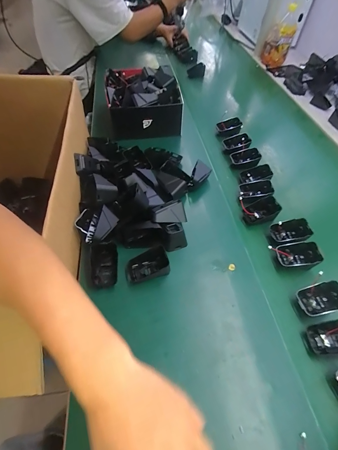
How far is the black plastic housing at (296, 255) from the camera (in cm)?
44.2
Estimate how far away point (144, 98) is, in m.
0.648
